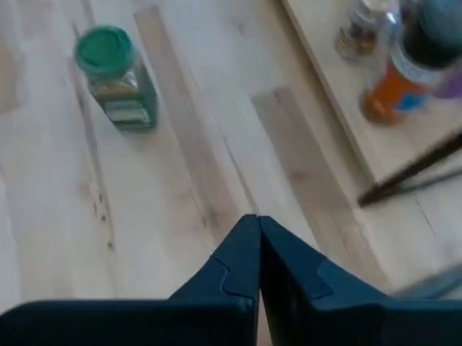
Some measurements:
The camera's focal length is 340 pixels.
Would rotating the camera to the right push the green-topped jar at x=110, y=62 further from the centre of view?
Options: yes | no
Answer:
yes
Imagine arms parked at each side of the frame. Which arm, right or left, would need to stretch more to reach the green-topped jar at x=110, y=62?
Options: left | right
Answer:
right
